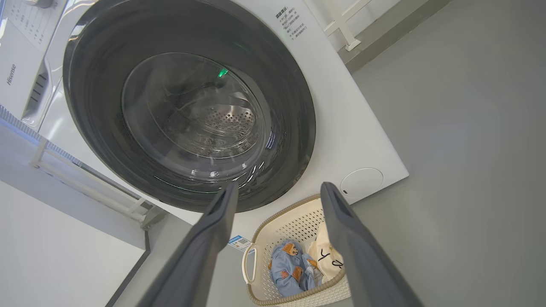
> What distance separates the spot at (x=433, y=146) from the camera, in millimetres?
526 mm.
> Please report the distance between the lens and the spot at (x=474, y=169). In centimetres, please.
42.8 cm.
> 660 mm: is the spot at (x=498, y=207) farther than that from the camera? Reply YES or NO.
NO.
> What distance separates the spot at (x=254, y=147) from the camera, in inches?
18.7 in.
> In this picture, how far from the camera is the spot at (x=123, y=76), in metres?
0.363 m.
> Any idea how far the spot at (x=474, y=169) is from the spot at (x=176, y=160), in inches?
25.9 in.
